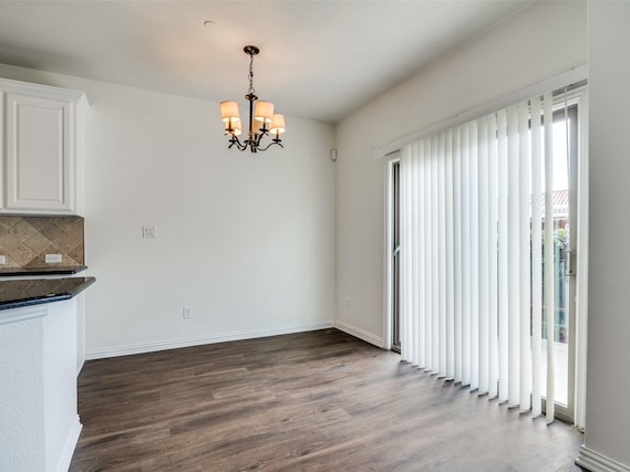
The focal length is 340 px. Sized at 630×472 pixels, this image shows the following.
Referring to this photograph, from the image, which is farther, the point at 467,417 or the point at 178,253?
the point at 178,253

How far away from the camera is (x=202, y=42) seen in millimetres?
2753

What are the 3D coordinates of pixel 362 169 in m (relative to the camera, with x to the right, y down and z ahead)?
(0.59, -0.82, 4.15)

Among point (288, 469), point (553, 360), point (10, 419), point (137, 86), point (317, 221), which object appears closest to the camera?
point (10, 419)

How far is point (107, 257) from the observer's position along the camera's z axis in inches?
139

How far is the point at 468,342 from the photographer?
2.69 metres

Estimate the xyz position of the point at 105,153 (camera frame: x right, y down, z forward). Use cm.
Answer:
(-214, -85, 354)

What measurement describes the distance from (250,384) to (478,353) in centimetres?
185

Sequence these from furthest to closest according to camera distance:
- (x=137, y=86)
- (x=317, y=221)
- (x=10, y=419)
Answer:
(x=317, y=221)
(x=137, y=86)
(x=10, y=419)

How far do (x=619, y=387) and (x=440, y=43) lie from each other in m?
2.60

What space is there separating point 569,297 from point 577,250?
0.31 meters

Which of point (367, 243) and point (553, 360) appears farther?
point (367, 243)

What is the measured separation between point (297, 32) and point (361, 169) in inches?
73.5

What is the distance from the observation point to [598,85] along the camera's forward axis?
68.0 inches

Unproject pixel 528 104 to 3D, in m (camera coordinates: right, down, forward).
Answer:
(1.45, -0.89, 2.25)

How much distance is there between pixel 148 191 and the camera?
370 cm

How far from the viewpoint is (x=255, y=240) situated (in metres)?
4.23

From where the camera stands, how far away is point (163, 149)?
3.77 meters

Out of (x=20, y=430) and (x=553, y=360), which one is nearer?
(x=20, y=430)

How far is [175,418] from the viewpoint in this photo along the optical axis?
2312 mm

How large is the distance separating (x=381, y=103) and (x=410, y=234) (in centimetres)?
156

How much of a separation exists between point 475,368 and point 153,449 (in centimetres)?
231

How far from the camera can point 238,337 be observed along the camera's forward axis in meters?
4.11
